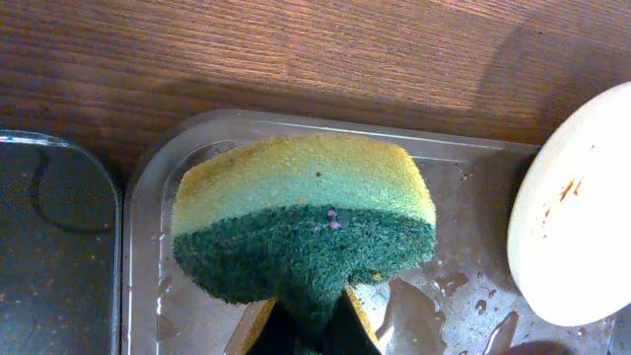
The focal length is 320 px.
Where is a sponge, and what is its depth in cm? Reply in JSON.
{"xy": [303, 217], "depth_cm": 6.4}
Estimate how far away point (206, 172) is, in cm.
7.2
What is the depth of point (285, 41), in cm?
16.4
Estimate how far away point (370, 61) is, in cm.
18.0
